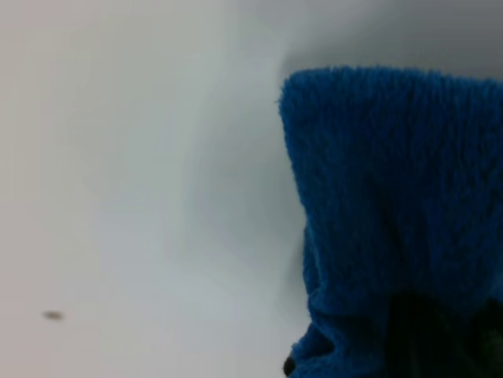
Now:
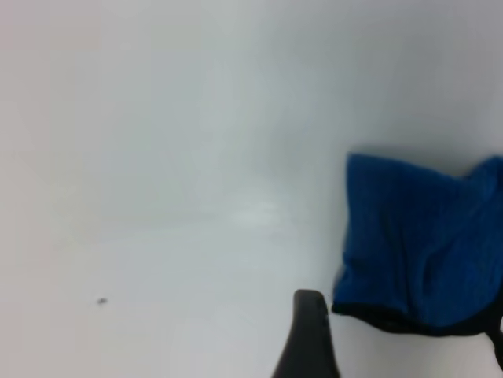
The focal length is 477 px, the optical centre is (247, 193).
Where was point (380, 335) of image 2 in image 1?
out of view
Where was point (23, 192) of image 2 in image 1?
out of view
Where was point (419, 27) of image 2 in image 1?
out of view
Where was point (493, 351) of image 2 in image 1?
out of view
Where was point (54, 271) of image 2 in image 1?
out of view
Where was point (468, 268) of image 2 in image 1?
out of view
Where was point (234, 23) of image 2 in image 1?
out of view
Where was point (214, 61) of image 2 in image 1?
out of view
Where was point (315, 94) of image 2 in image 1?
out of view
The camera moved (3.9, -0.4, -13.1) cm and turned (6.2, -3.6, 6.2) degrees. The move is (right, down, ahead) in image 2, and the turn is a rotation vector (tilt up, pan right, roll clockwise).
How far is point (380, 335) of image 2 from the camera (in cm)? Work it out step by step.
Match in image 1: out of view, so can't triangulate
Estimated depth ≈ 29.8 cm
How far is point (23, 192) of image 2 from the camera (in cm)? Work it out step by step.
Match in image 1: out of view, so can't triangulate
Estimated depth ≈ 27.8 cm
